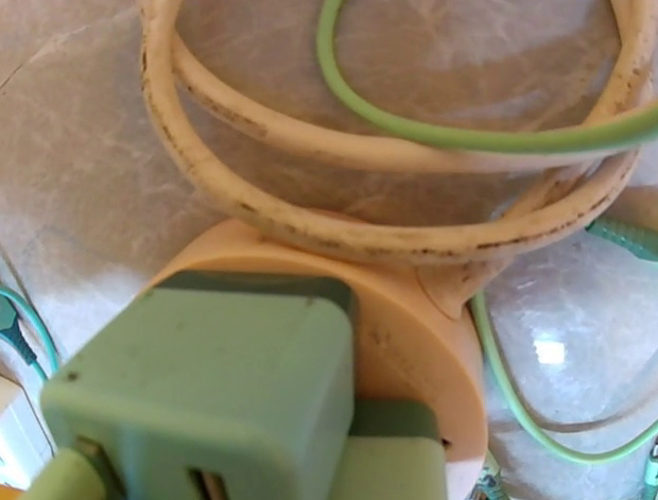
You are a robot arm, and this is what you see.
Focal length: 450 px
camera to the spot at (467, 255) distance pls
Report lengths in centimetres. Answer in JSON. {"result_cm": 7.9}
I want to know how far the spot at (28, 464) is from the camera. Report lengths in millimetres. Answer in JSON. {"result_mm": 164}
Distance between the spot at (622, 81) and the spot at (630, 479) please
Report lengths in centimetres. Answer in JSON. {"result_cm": 14.3}
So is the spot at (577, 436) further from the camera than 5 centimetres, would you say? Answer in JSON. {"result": true}
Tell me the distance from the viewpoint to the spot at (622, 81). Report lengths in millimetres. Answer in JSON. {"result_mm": 72}
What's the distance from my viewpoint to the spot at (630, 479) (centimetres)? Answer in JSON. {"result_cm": 12.2}
